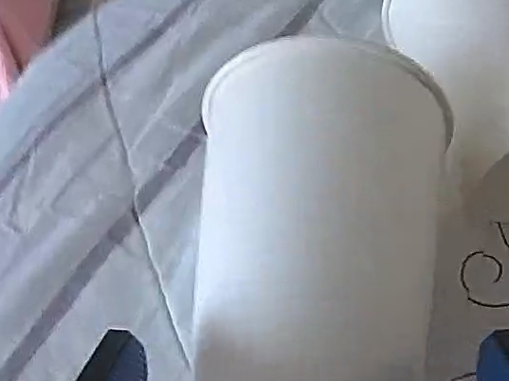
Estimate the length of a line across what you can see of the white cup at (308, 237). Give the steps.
True size ≈ 5.5 cm
Edge pixels: (199, 232), (436, 243)
Apparent size = √((436 − 199)² + (243 − 232)²) = 237 px
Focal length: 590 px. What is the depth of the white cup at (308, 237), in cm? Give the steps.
Distance = focal length × true size ÷ apparent size = 590 × 5.5 ÷ 237 = 13.7 cm
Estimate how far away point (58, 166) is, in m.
0.21
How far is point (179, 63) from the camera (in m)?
0.25
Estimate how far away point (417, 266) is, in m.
0.13
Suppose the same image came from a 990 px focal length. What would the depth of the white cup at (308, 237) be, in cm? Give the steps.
Distance = focal length × true size ÷ apparent size = 990 × 5.5 ÷ 237 = 23.0 cm
